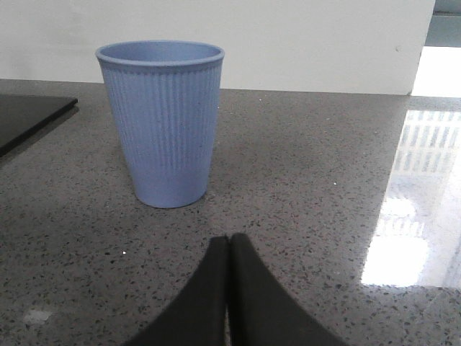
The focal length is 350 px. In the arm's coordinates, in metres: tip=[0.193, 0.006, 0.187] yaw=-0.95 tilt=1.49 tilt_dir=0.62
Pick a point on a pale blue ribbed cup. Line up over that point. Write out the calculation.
Pale blue ribbed cup: pixel (164, 122)
Spot straight below the gripper: below the image
Error right in the image ≈ -0.040 m
Error up in the image ≈ 0.117 m
Image right, in the arm's axes = (cos(yaw), sin(yaw)) = (cos(-0.95), sin(-0.95)) = (0.582, -0.813)
Image up, in the arm's axes = (-sin(yaw), cos(yaw)) = (0.813, 0.582)
Move = error right * image right + error up * image up = -0.040 * (0.582, -0.813) + 0.117 * (0.813, 0.582) = (0.072, 0.101) m
Goal = tip + move = (0.193, 0.006) + (0.072, 0.101) = (0.265, 0.107) m
Distance to move = sqrt(0.072^2 + 0.101^2) = 0.124 m
Already lined up (within 0.02 m)? 0.124 >= 0.02, so no
